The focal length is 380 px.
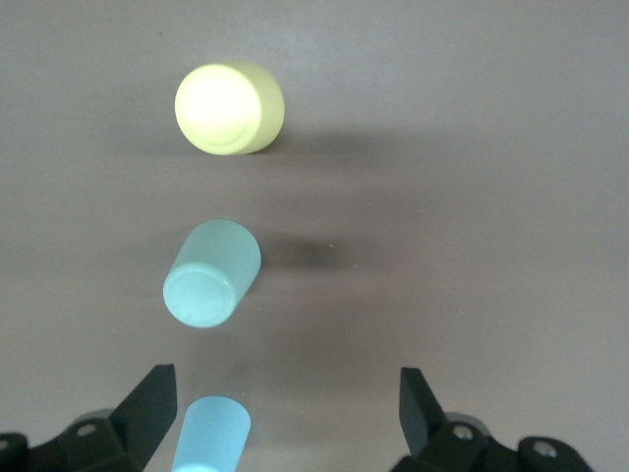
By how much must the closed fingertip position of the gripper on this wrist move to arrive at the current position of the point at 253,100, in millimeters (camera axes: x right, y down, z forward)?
(-30, -147, 79)

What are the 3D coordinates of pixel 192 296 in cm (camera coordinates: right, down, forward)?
(-9.5, 4.5, 28.8)

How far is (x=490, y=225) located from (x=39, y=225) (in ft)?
1.398

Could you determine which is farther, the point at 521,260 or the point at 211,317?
the point at 521,260

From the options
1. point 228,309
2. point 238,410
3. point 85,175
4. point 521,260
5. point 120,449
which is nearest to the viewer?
point 120,449

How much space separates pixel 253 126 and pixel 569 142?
0.279 meters

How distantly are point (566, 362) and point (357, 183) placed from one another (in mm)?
311

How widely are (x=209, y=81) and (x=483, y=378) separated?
40.3 centimetres

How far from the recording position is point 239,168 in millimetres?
340

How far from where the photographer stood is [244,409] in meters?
0.431

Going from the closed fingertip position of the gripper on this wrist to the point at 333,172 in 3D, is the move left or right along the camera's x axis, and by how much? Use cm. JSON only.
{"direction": "right", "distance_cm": 2.6}

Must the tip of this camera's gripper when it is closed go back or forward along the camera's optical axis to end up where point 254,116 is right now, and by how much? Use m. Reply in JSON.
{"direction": "forward", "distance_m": 0.083}

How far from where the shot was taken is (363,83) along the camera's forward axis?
1.037 ft

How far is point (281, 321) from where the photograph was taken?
39.4 cm

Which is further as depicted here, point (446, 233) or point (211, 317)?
point (446, 233)

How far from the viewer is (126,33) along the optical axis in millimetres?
301

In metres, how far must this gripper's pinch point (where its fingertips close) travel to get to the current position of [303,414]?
0.308

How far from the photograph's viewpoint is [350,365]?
1.356 feet

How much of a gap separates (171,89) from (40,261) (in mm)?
214

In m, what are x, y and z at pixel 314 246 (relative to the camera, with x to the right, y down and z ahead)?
(-0.003, 0.008, 0.366)

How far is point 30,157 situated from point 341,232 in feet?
0.935

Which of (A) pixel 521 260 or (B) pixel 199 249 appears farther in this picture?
(A) pixel 521 260

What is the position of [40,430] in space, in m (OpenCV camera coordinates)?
(-0.322, 0.224, 0.439)

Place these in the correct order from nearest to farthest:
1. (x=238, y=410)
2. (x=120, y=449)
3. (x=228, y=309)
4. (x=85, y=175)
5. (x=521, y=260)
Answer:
1. (x=120, y=449)
2. (x=228, y=309)
3. (x=85, y=175)
4. (x=521, y=260)
5. (x=238, y=410)

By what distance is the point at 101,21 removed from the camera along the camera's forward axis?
298 millimetres

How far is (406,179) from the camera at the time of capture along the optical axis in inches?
13.55

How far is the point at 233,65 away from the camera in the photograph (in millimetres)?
252
